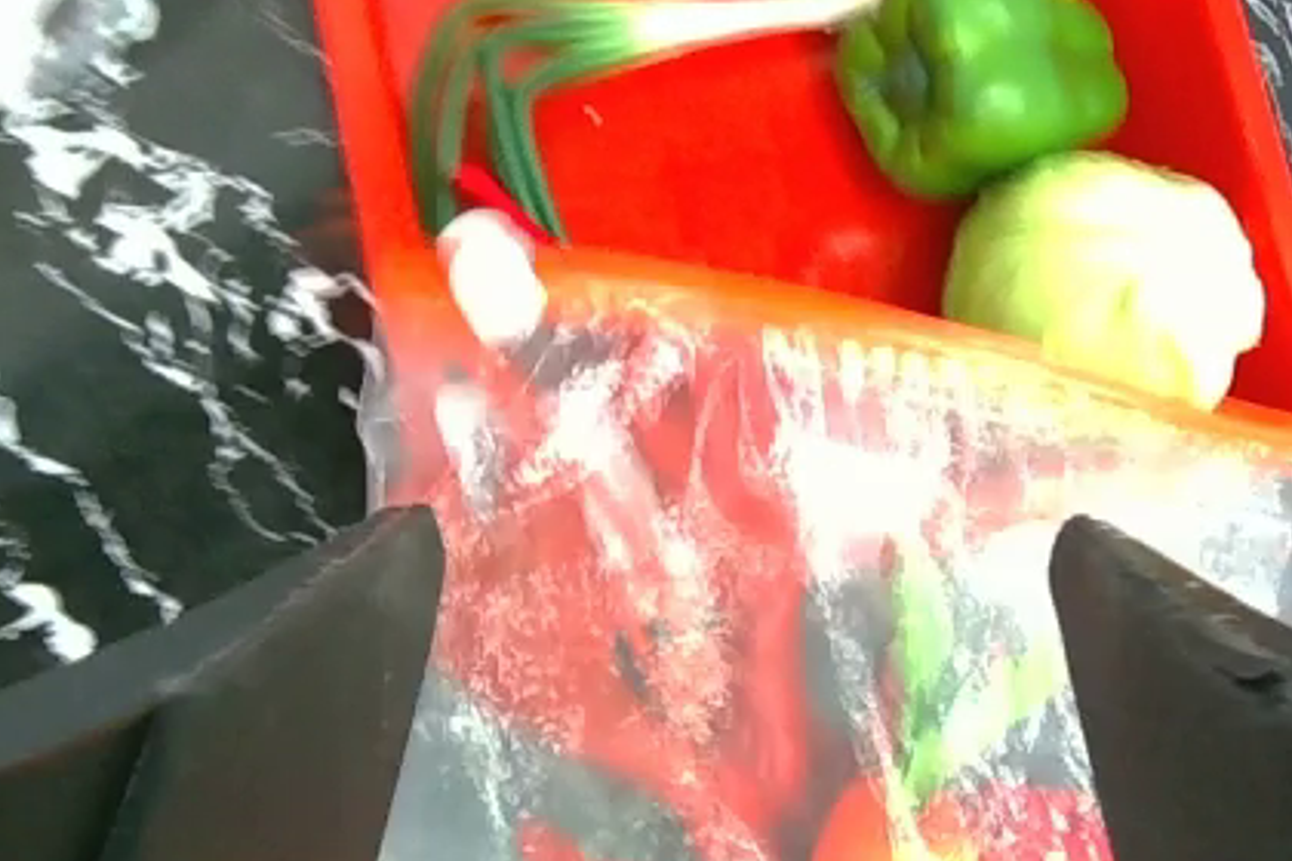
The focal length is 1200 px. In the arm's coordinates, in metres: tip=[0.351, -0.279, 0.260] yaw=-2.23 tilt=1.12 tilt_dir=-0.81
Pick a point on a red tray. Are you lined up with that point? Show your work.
Red tray: pixel (718, 161)
Where the gripper would land if lowered straight down: (530, 624)
Gap right in the image ≈ 0.057 m
Gap up in the image ≈ 0.160 m
Image right, in the arm's axes = (cos(yaw), sin(yaw)) = (cos(-2.23), sin(-2.23)) = (-0.612, -0.790)
Image up, in the arm's axes = (-sin(yaw), cos(yaw)) = (0.790, -0.612)
Move = gap right × image right + gap up × image up = 0.057 × (-0.612, -0.790) + 0.160 × (0.790, -0.612) = (0.092, -0.143) m
New position = tip + move = (0.351, -0.279) + (0.092, -0.143) = (0.443, -0.422) m
Length of the move = √(0.092² + (-0.143)²) = 0.170 m
Lined up (within 0.02 m)? 0.170 ≥ 0.02, so no
